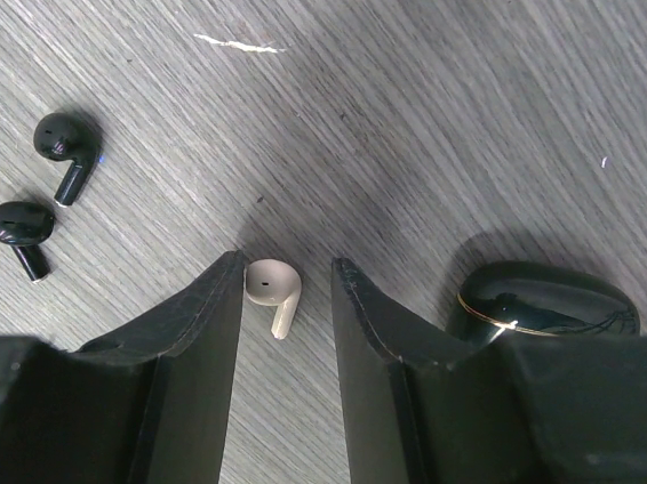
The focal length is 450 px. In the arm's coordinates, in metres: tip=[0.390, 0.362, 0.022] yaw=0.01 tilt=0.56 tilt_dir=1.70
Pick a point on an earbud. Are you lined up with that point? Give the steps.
Earbud: pixel (21, 224)
Going straight down, the gripper lands at: (284, 265)
Gap right in the image: about -0.086 m
Gap up in the image: about 0.014 m
Image right, in the arm's axes = (cos(yaw), sin(yaw)) = (cos(0.01), sin(0.01)) = (1.000, 0.010)
Image up, in the arm's axes = (-sin(yaw), cos(yaw)) = (-0.010, 1.000)
Move = gap right * image right + gap up * image up = -0.086 * (1.000, 0.010) + 0.014 * (-0.010, 1.000) = (-0.086, 0.013) m
Goal = tip + move = (0.390, 0.362) + (-0.086, 0.013) = (0.304, 0.375) m
Distance to move = sqrt((-0.086)^2 + 0.013^2) = 0.087 m
Lined up (within 0.02 m)? 0.087 >= 0.02, so no
